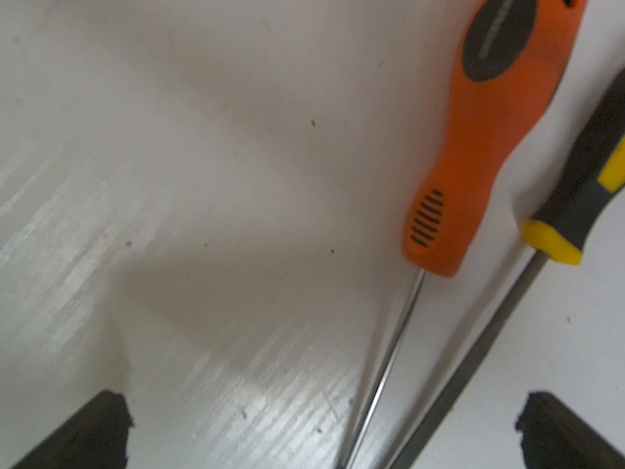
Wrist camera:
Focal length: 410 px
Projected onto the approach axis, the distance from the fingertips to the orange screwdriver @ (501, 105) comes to 32 millimeters.
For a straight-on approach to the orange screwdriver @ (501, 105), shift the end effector 42 millimeters right and 60 millimeters up.
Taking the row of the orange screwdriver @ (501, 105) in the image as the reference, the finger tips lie below it.
